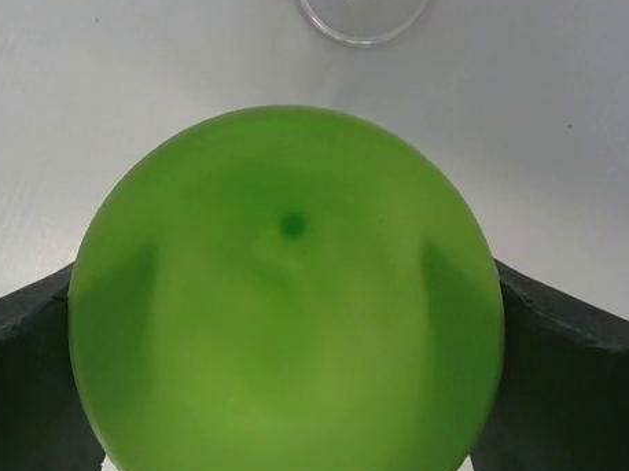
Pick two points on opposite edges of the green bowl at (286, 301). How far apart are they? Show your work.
Real span ≈ 7.3 cm
Edges: (70, 308), (501, 308)
Span in pixels = 501 - 70 = 431 px
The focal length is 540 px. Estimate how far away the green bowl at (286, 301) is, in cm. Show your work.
Distance = focal length × real span / span in pixels = 540 × 7.3 / 431 = 9.1 cm
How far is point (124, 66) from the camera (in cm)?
25.8
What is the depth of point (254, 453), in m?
0.086
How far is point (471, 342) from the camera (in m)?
0.090
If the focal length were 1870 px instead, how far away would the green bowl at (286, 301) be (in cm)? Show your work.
Distance = focal length × real span / span in pixels = 1870 × 7.3 / 431 = 31.7 cm
